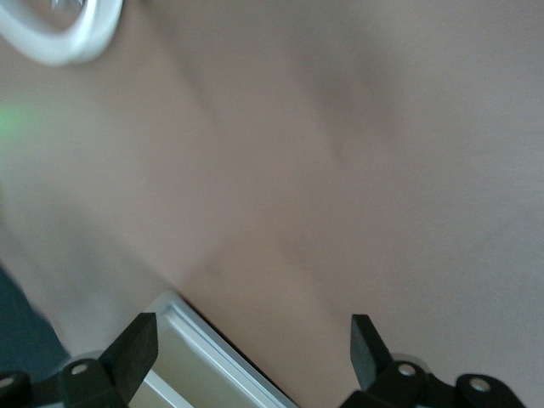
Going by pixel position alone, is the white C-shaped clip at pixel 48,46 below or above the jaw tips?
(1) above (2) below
1
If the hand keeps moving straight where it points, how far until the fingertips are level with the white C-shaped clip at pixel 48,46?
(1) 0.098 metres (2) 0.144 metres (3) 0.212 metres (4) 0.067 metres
2
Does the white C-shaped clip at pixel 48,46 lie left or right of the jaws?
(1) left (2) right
1
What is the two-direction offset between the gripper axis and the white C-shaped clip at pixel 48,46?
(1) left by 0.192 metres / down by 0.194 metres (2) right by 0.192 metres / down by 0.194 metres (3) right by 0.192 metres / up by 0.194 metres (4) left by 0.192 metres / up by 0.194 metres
4
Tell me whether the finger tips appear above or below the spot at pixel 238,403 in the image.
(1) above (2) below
1
